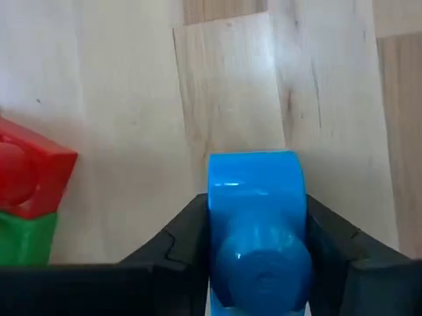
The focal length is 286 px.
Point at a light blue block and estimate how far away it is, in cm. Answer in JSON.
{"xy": [257, 223], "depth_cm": 7.7}
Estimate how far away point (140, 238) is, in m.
0.135
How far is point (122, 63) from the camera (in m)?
0.132
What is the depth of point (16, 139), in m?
0.116
